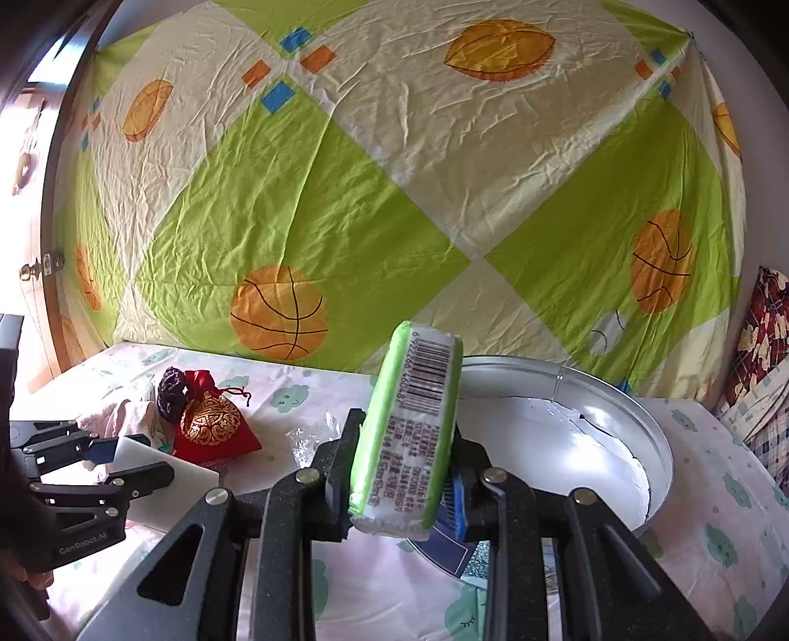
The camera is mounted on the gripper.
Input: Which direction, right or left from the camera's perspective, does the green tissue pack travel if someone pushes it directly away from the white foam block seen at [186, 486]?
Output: right
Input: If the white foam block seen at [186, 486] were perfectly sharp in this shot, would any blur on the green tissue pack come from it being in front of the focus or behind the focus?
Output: in front of the focus
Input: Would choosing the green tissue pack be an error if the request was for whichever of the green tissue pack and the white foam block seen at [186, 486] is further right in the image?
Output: no
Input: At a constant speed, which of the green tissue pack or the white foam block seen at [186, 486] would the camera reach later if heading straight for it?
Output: the white foam block
